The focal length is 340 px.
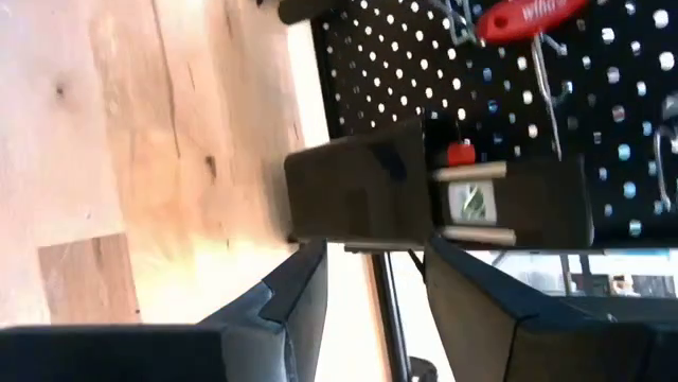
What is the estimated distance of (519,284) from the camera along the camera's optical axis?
0.071 meters

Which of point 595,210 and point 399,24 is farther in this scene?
point 399,24

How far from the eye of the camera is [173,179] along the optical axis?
0.812 feet

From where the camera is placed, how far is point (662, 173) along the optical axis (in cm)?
20.7

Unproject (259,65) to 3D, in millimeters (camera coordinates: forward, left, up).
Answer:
(326, 82, 120)

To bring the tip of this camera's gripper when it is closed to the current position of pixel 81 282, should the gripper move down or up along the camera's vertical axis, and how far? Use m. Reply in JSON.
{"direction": "down", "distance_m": 0.034}

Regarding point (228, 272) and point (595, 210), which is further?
point (228, 272)

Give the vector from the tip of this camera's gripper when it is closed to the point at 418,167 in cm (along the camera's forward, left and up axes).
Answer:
(10.2, -3.5, 3.4)

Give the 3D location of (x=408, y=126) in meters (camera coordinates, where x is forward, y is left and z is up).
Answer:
(0.213, -0.039, 0.040)

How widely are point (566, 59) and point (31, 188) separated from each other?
33.6 cm

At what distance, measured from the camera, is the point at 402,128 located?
0.216 m

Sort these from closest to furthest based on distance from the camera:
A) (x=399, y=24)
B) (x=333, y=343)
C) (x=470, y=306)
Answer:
(x=470, y=306), (x=399, y=24), (x=333, y=343)

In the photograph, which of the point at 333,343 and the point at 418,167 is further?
the point at 333,343

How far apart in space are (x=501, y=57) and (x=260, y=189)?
0.224 m

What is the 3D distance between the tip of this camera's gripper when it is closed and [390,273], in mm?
341

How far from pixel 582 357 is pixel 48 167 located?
25.0 cm

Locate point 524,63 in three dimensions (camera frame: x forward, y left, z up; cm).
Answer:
(24.7, -13.0, 9.3)

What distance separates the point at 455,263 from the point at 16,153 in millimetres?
229

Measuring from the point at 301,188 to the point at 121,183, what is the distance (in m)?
0.126

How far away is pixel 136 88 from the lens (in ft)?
0.769

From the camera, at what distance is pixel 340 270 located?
386 millimetres

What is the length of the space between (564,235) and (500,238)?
0.031m

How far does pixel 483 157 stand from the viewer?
0.903ft

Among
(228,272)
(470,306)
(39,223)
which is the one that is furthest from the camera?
(228,272)

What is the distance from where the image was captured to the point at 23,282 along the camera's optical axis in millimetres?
178

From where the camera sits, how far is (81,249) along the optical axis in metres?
0.199

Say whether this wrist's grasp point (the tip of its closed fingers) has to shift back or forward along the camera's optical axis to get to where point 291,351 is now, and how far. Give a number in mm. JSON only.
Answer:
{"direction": "back", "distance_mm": 47}
